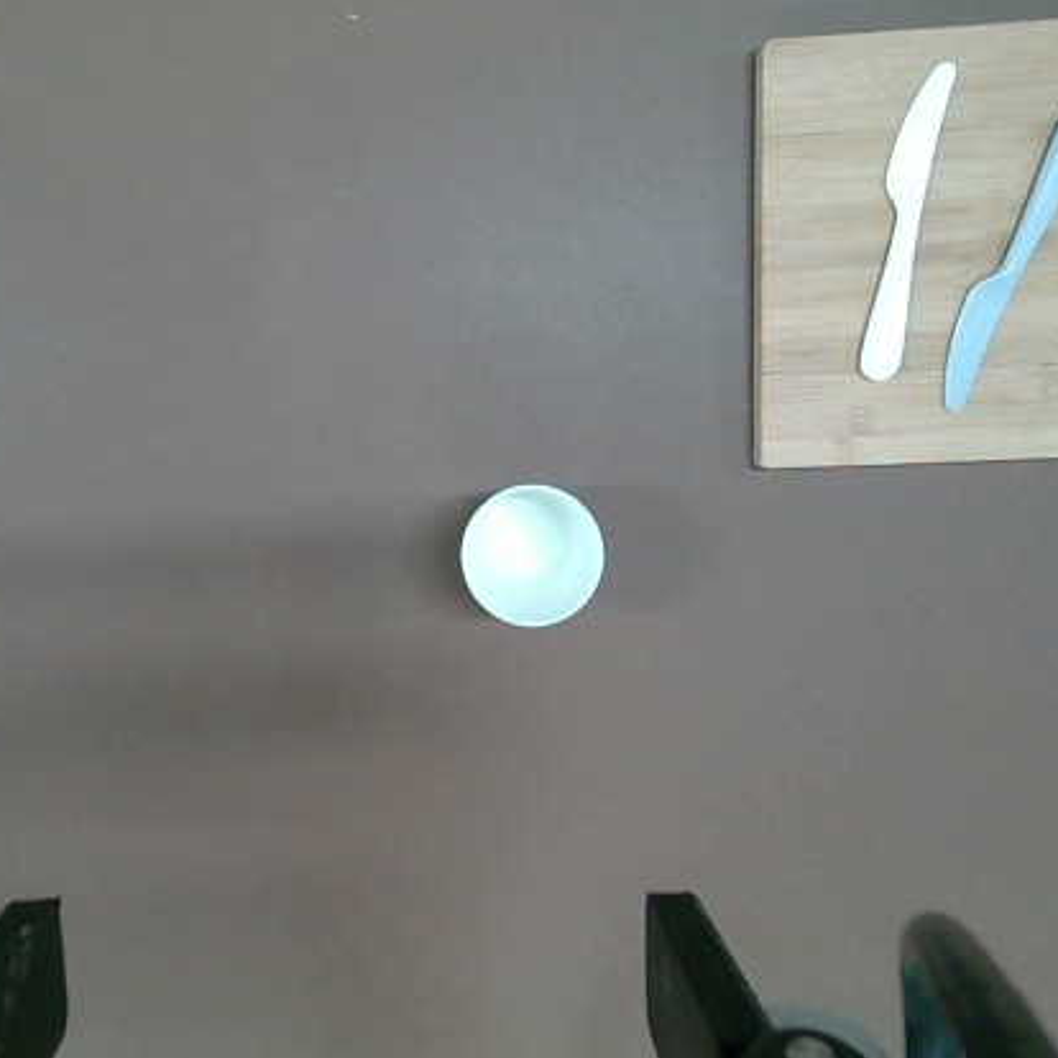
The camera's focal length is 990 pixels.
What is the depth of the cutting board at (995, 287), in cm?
55.1
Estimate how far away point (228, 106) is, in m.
0.58
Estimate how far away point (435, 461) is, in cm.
60.7
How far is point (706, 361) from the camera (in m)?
0.59
